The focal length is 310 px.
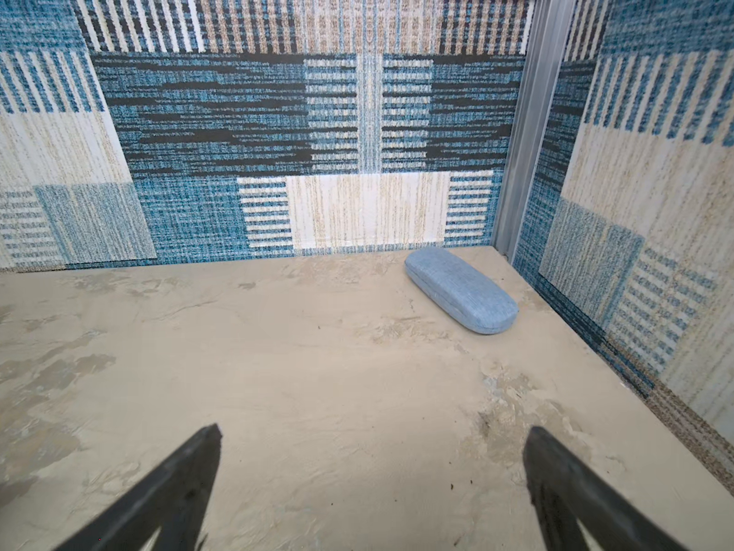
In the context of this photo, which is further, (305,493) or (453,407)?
(453,407)

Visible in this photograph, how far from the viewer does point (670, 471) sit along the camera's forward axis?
0.705 ft

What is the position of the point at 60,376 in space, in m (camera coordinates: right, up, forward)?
(-0.280, -0.086, 0.289)

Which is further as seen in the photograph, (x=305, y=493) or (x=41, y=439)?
(x=41, y=439)

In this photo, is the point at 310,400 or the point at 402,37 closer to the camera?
the point at 310,400

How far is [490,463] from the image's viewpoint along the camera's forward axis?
0.724ft

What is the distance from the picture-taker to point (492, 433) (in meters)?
0.240

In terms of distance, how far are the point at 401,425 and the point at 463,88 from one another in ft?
1.367

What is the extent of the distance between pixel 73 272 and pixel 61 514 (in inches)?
14.05

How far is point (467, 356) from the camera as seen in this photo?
0.304m

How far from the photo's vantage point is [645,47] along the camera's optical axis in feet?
0.934

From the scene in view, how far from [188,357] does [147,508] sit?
10.72 inches

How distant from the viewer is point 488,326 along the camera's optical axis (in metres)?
0.309

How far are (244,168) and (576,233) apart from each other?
17.99 inches

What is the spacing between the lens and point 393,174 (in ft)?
1.564

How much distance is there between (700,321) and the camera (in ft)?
0.843

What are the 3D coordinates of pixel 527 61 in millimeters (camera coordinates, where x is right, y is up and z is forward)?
(220, 274, 416)

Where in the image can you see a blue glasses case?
(461,289)
